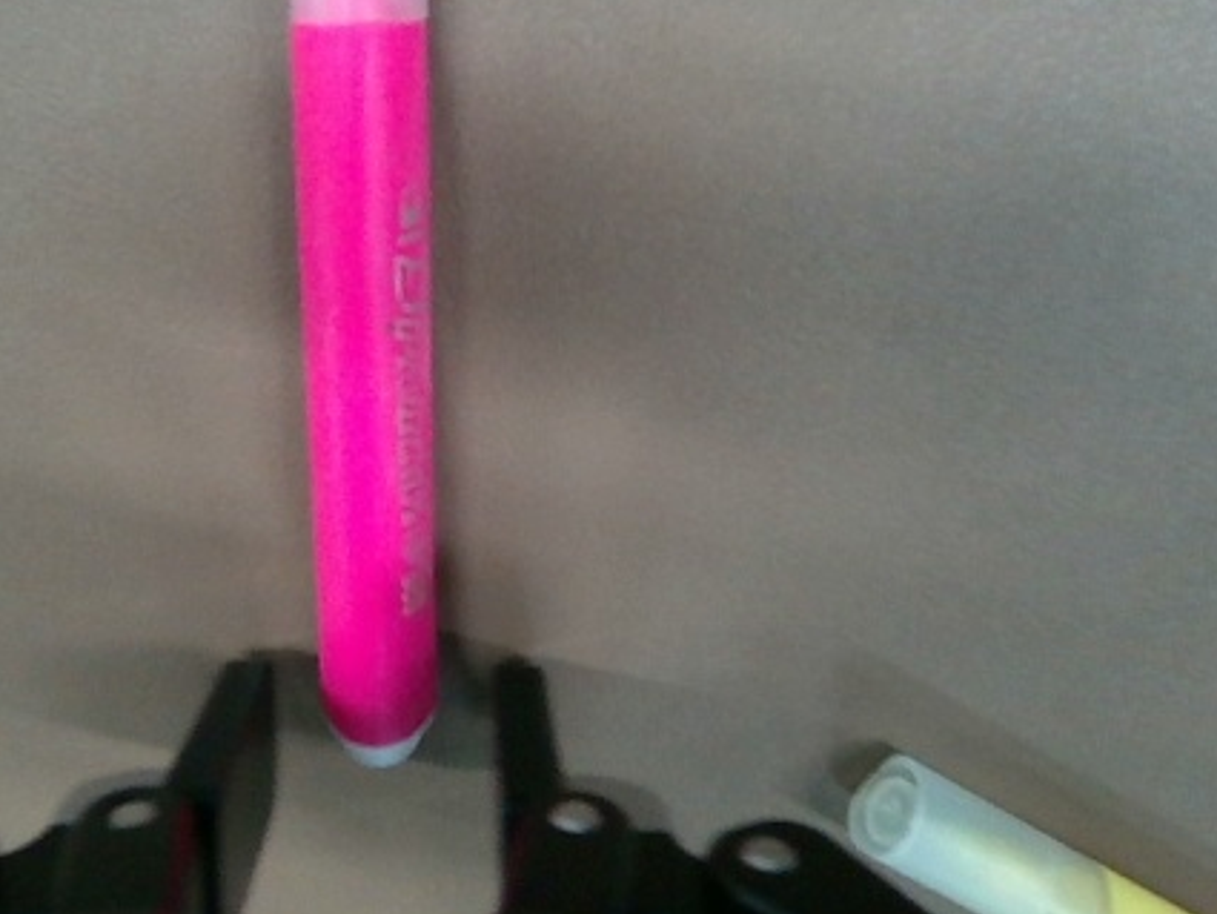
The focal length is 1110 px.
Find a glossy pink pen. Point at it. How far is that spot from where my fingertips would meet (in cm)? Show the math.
Where the fingertips would meet: at (389, 734), depth ≈ 16.4 cm
Glossy pink pen: at (356, 353), depth ≈ 13.0 cm
Forward = object depth - fingertip depth = 13.0 - 16.4 = -3.4 cm
Right of the fingertips ≈ -0.2 cm
Down from the fingertips ≈ -5.7 cm
Distance = √(forward² + right² + down²) = √((-3.4)² + (-0.2)² + (-5.7)²) = 6.6 cm
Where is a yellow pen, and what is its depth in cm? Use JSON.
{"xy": [1086, 912], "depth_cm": 15.8}
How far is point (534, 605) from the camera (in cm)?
15.4
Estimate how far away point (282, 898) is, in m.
0.173
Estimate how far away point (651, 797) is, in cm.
16.4
